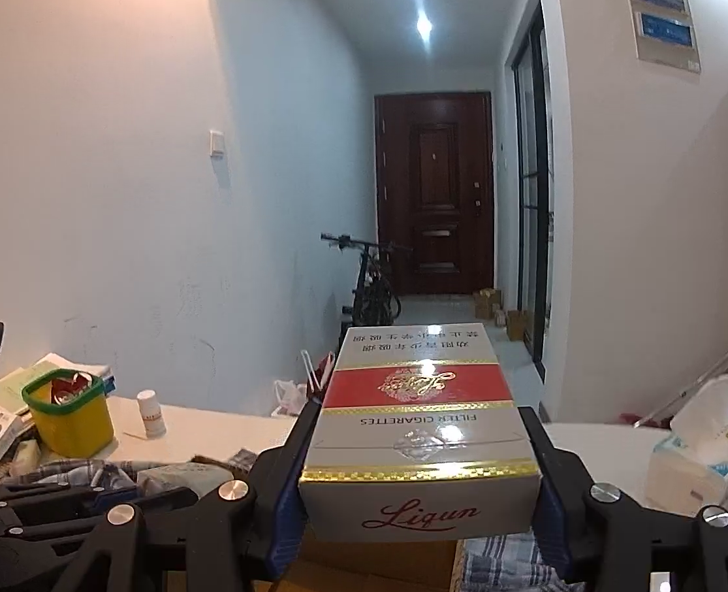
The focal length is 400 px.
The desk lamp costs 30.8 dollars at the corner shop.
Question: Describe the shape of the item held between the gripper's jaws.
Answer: It is a rectangular box with flat sides.

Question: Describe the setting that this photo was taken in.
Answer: It is inside a home, looking over a cluttered white table toward a hallway.

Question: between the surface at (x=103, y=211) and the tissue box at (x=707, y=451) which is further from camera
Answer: The surface at (x=103, y=211)

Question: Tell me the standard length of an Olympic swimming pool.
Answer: 50 metres

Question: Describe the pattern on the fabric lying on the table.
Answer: The fabric has a plaid pattern of crossing lines.

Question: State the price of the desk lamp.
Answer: 30.8 dollars

